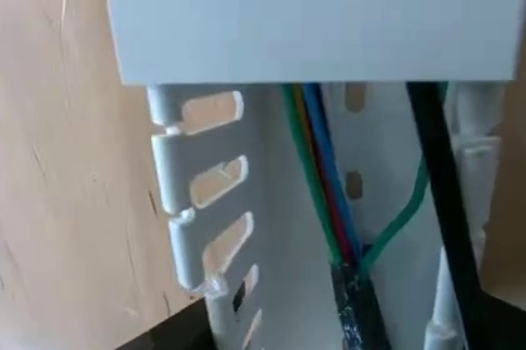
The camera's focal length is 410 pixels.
Distance, please: fingertips to the flat white cover strip at pixel (314, 36). Use a full sentence.
The distance separating the flat white cover strip at pixel (314, 36) from the fingertips is 7.3 centimeters.
